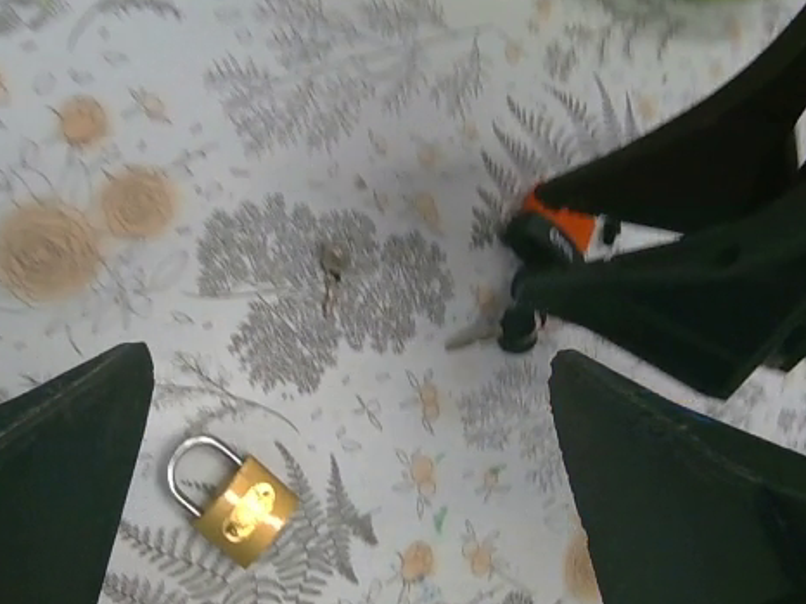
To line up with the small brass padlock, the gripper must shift left.
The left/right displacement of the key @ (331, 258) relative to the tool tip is 0.01 m left.
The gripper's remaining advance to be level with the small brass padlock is 0.02 m.
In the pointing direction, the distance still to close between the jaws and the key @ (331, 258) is 0.13 m.
